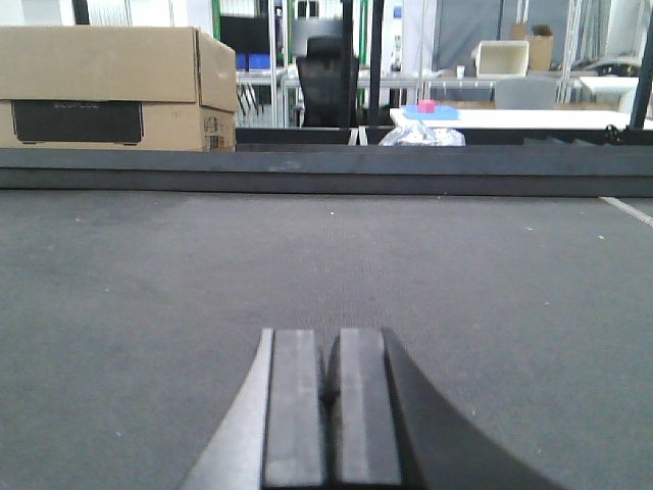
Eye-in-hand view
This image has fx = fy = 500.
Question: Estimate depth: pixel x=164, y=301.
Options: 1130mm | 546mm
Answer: 546mm

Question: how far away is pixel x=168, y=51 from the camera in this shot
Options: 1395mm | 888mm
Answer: 888mm

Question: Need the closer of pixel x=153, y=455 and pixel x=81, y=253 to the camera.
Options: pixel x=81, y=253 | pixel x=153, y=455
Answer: pixel x=153, y=455

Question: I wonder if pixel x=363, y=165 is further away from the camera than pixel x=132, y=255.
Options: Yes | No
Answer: Yes

